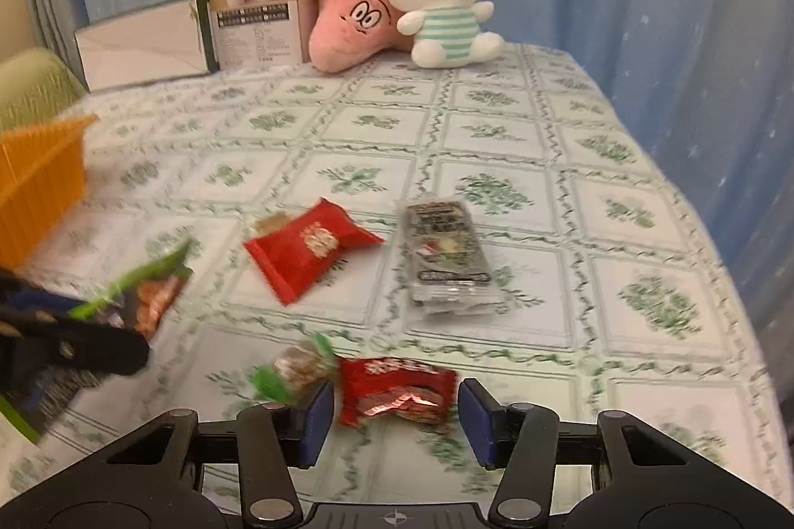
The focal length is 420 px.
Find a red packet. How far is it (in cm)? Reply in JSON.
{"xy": [293, 254], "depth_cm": 22.0}
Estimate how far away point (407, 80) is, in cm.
43.5
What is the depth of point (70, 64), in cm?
101.7
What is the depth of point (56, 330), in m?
0.105
